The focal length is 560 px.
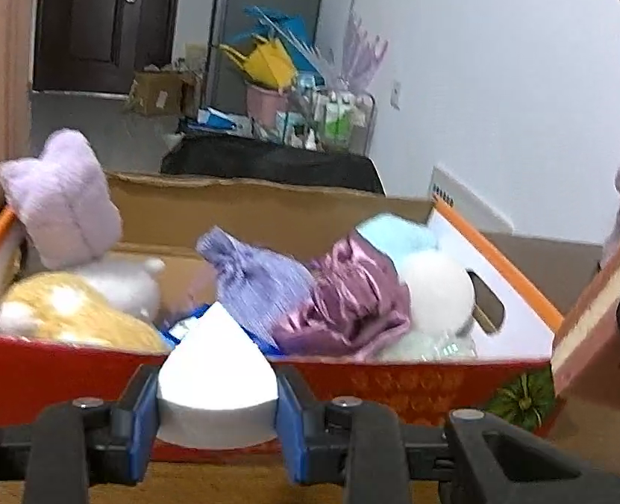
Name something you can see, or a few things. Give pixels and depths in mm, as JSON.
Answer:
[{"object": "purple cloth", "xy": [260, 281], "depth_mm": 354}, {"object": "red cardboard box", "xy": [74, 378], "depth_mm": 212}, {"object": "lilac plush", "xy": [63, 206], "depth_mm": 267}, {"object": "shiny mauve scrunchie", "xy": [354, 299], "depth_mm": 273}, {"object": "white foam wedge", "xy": [215, 378], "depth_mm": 139}]

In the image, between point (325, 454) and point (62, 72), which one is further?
point (62, 72)

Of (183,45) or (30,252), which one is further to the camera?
(183,45)

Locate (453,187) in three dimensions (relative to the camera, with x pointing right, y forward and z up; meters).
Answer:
(0.385, 1.446, 0.167)

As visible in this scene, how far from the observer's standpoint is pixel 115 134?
11.254 feet

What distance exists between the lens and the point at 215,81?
2.90 m

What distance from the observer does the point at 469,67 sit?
4.596 feet

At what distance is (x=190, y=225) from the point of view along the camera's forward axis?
43.4 centimetres

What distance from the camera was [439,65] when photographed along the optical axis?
156.4 centimetres

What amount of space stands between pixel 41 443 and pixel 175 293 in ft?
1.01

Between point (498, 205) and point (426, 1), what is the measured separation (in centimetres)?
77.3

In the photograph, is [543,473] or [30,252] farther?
[30,252]

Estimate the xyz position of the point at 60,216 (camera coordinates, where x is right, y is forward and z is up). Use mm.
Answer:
(-129, 269, 19)

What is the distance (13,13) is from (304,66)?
2.16 metres

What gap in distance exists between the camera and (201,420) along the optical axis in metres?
0.13

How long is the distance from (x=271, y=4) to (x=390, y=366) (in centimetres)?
286.7

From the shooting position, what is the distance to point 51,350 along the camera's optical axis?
0.668 feet

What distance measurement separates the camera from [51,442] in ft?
0.27
